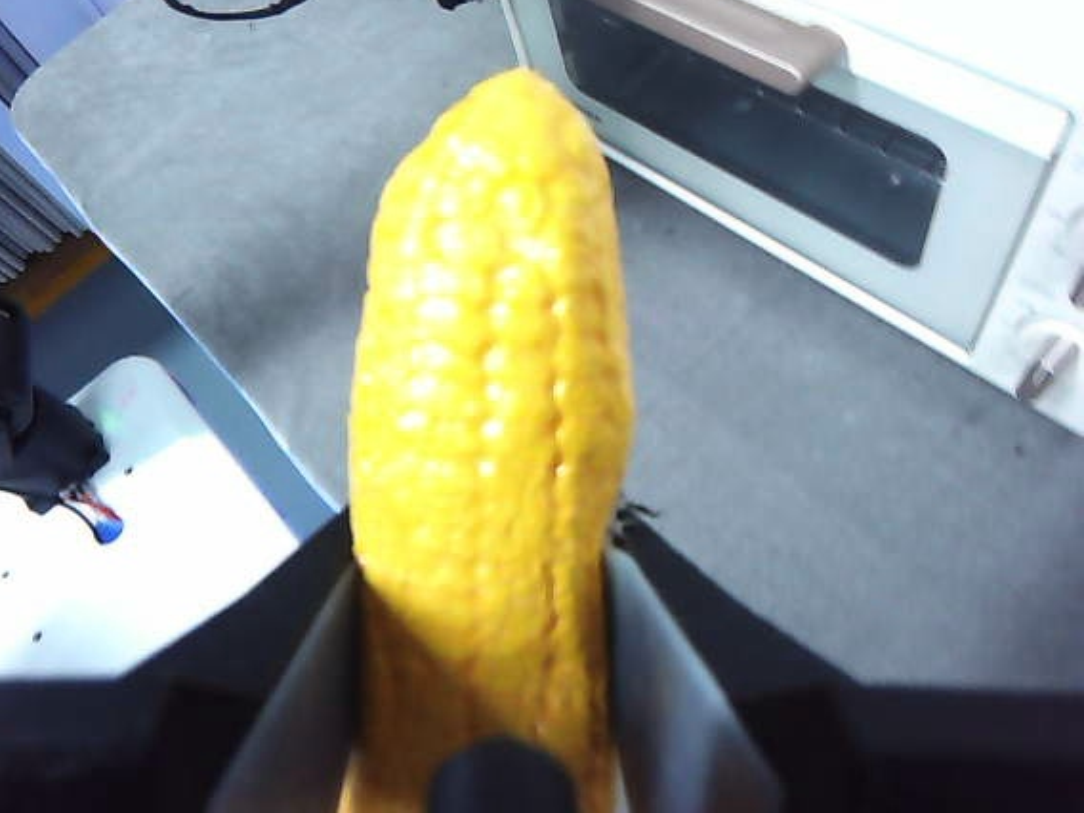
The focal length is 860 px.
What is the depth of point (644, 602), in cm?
9.9
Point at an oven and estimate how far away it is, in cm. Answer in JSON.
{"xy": [855, 147], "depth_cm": 35.6}
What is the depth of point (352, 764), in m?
0.107
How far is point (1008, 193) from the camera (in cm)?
31.7
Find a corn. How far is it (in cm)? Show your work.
Location: (491, 451)
Edges: (482, 736), (501, 74)
Apparent size = √((501 − 482)² + (736 − 74)²) = 662 px
True size ≈ 7.9 cm
Distance from the camera = focal length × true size / apparent size = 860 × 7.9 / 662 = 10.3 cm
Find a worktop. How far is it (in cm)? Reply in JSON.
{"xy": [779, 472], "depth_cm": 43.6}
